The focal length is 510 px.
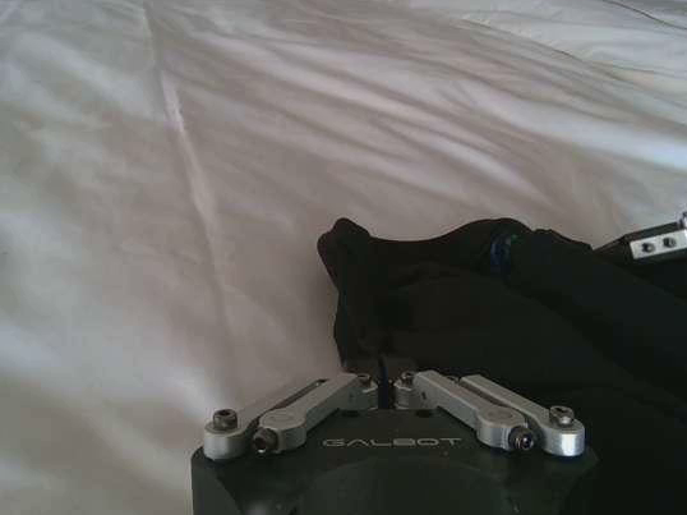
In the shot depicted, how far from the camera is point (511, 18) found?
101.6 cm

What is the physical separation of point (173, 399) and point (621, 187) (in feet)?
1.296

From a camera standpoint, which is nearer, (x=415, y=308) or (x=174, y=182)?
(x=415, y=308)

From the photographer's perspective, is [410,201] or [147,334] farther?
[410,201]

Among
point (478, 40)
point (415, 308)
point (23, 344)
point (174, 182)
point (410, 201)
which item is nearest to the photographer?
point (23, 344)

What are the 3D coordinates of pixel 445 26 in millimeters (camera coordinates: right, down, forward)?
(199, -452, 973)

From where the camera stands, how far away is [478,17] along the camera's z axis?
1.099 metres

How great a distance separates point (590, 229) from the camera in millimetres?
363

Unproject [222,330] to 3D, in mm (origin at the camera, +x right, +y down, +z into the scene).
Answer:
(-54, 32, 225)

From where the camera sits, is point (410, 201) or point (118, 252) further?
point (410, 201)

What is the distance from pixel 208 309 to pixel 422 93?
41.0 cm

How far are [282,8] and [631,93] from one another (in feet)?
1.928

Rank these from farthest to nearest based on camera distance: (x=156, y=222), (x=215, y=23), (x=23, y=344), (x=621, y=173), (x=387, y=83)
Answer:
(x=215, y=23), (x=387, y=83), (x=621, y=173), (x=156, y=222), (x=23, y=344)

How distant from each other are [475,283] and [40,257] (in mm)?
218

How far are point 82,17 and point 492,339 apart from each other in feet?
2.268

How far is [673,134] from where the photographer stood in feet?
1.654

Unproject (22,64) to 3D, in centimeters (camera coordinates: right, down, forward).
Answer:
(-32.3, -19.4, 50.2)

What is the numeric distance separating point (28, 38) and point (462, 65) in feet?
1.709

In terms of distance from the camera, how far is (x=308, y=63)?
0.612m

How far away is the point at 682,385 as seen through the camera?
0.214 metres

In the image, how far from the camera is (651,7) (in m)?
1.360

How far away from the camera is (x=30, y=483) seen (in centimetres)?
16.0

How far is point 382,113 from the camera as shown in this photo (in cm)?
49.9
